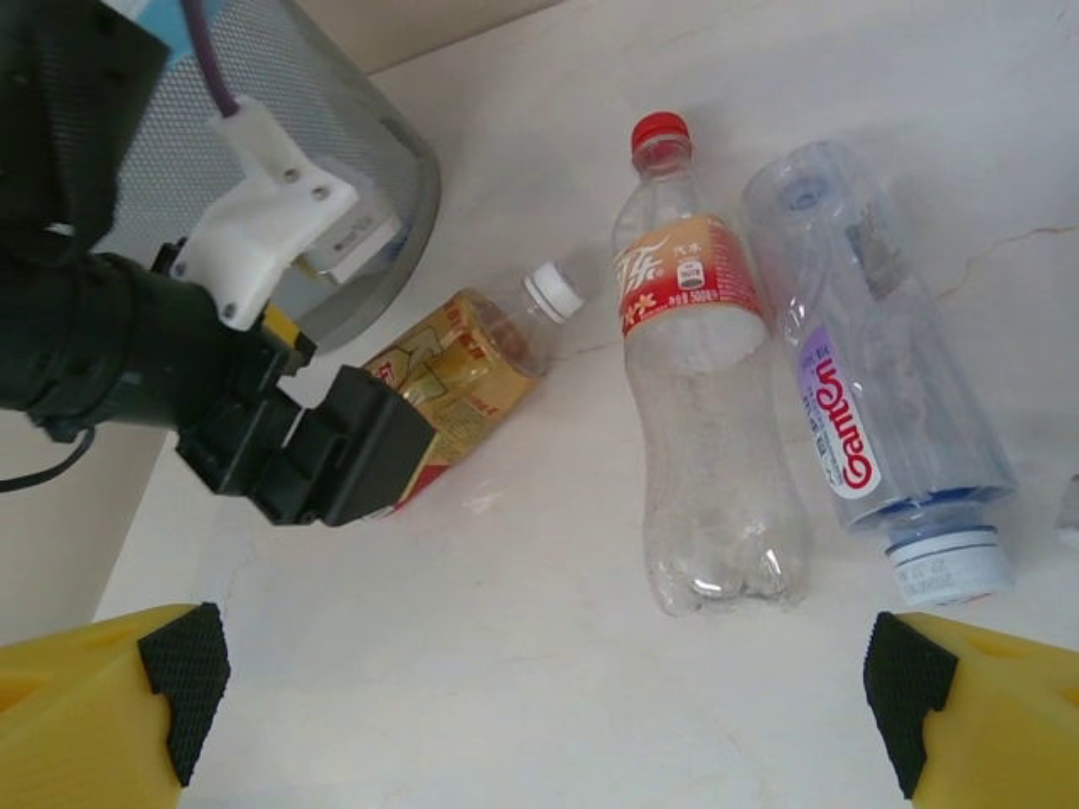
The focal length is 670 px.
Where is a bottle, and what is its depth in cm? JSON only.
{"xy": [725, 514], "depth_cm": 24.4}
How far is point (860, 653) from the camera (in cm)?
24.3
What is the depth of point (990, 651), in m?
0.08
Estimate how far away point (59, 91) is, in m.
0.17
